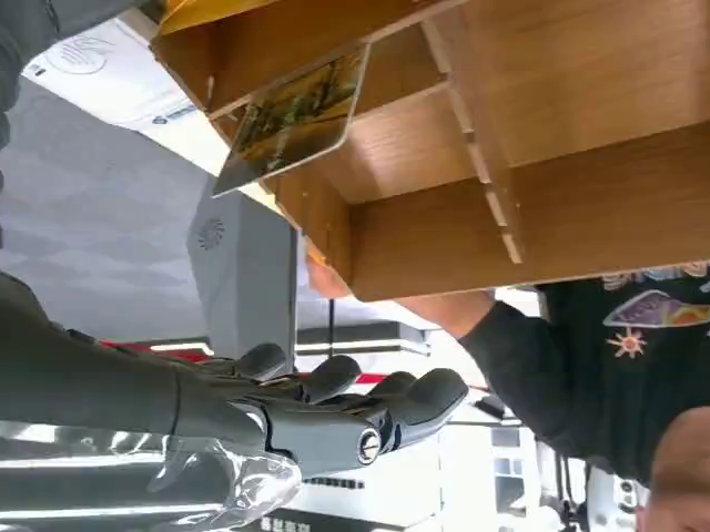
The picture card at (294, 116) lies at a distance from point (12, 266) of about 387 cm.
Point (521, 201) lies at a distance from point (428, 197) of about 5 cm.
Point (301, 508) lies at a distance from point (438, 151) of about 558 cm.
Point (457, 237) lies at a distance from point (443, 274) of about 2 cm.
The distance between the lens and the picture card at (294, 116) is 16 cm.
